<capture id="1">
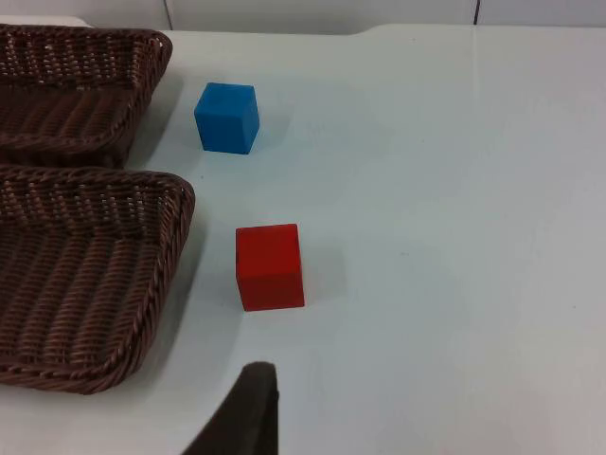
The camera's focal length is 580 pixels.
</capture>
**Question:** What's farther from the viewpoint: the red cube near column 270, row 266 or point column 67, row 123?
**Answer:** Point column 67, row 123

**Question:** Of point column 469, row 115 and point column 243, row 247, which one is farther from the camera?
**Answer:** Point column 469, row 115

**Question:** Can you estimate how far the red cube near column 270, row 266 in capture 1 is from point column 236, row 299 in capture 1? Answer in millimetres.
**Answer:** 60 mm

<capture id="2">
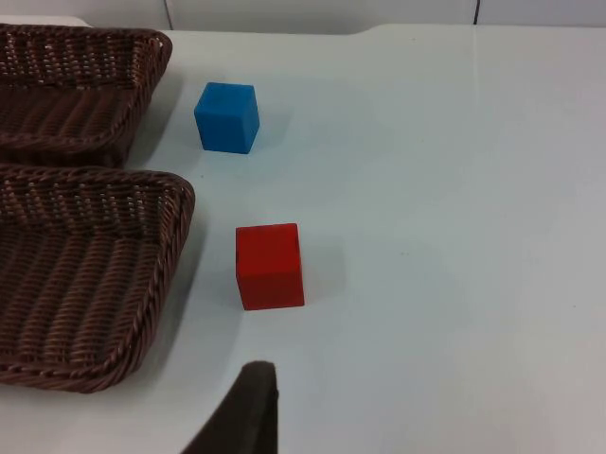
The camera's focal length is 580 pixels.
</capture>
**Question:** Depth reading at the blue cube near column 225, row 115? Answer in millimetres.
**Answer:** 557 mm

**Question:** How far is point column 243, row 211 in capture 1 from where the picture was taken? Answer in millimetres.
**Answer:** 540 mm

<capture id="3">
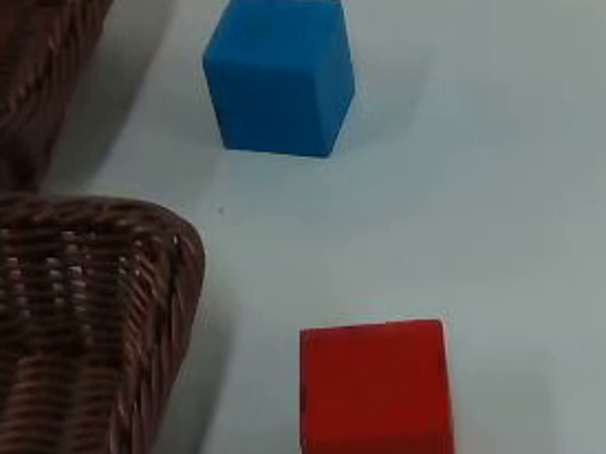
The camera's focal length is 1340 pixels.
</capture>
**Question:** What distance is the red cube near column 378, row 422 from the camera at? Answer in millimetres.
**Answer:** 429 mm

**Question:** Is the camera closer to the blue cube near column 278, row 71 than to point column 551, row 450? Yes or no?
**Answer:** No

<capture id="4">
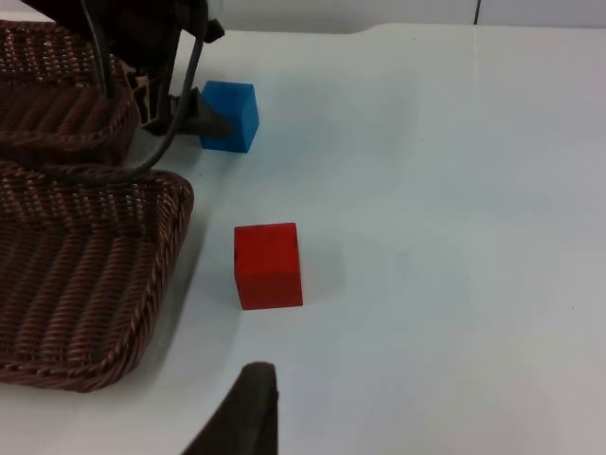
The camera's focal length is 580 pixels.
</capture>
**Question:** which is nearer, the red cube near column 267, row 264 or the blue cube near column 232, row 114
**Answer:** The red cube

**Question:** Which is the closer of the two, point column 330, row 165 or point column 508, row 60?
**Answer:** Point column 330, row 165

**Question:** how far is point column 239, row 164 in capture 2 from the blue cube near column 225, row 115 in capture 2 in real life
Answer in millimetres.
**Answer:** 51 mm

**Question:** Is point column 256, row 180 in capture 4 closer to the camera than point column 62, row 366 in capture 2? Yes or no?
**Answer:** No

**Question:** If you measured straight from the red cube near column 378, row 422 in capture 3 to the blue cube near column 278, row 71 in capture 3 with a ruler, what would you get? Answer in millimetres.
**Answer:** 193 mm

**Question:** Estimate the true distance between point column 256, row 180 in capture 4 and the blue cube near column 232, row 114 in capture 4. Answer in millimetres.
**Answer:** 67 mm

